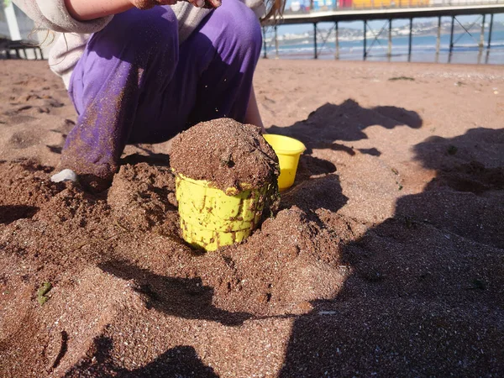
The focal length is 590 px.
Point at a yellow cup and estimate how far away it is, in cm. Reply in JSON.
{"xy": [217, 212], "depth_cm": 99.3}
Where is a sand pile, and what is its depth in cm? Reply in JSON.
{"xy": [225, 154], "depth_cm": 98.0}
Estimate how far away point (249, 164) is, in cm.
97.4
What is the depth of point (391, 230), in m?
1.128
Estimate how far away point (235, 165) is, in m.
0.975
